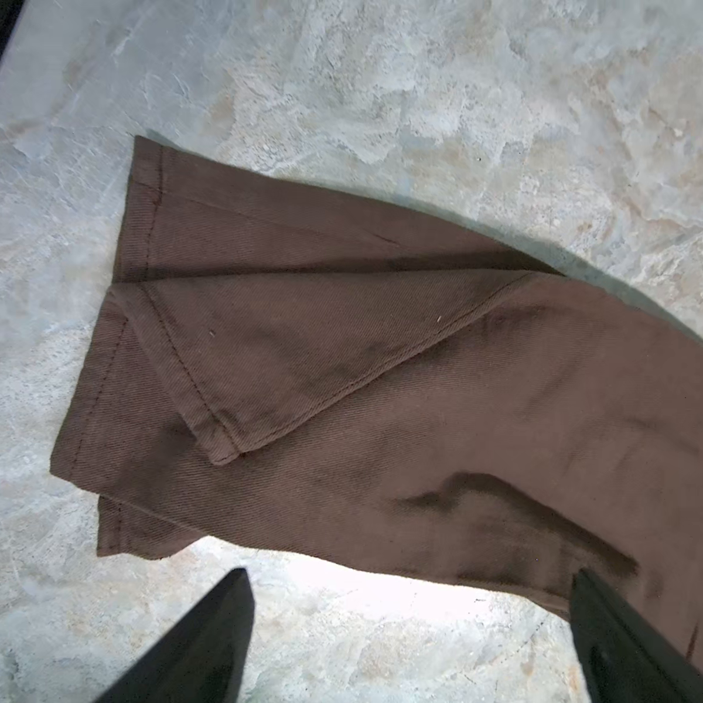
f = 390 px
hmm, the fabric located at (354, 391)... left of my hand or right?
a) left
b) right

a) left

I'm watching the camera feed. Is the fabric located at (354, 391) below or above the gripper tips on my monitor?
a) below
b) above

b) above

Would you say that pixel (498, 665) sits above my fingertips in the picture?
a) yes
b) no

b) no

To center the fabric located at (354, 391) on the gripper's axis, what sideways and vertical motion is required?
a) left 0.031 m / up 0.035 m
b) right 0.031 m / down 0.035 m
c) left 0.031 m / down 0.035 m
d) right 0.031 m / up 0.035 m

c) left 0.031 m / down 0.035 m

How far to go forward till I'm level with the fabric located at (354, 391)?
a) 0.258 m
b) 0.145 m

b) 0.145 m

